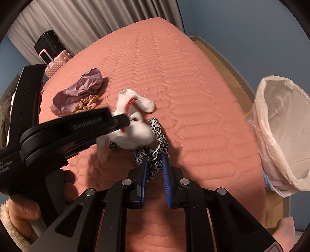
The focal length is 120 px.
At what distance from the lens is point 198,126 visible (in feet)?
0.530

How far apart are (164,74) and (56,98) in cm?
28.1

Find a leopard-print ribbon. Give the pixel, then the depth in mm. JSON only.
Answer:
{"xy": [159, 147], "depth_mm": 136}

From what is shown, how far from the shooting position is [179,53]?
261 millimetres

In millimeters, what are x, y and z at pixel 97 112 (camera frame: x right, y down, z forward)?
(-47, -15, 89)

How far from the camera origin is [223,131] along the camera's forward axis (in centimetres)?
14.9

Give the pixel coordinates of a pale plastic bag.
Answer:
[280,126]

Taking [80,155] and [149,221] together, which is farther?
[80,155]

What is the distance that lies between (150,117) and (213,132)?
0.097 m

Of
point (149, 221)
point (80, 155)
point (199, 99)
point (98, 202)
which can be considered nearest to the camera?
point (98, 202)

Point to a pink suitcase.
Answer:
(56, 64)

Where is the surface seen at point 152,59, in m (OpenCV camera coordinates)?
(-0.008, -0.185, 0.275)

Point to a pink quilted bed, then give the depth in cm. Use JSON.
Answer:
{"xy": [174, 87], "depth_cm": 20.6}

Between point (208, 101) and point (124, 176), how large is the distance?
168 millimetres

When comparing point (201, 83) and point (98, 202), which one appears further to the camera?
point (201, 83)

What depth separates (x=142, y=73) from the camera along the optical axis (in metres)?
0.255

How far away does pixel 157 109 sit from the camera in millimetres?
192

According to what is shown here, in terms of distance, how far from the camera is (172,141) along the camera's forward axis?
0.161 meters

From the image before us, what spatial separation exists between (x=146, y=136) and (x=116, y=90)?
164mm

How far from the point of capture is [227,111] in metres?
0.162

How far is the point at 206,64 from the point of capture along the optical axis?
8.86 inches
